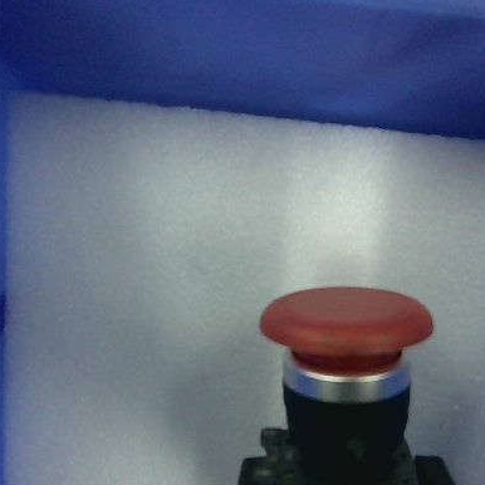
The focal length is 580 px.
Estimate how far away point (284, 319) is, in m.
0.14
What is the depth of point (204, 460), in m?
0.17
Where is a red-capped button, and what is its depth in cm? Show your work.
Location: (339, 329)
Edge pixels: (261, 329), (431, 329)
Size in the image = 431 - 261 = 170 px
Physical size ≈ 4.1 cm
Distance from the camera = focal length · physical size / size in the image = 580 · 4.1 / 170 = 14.0 cm
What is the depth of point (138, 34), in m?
0.12
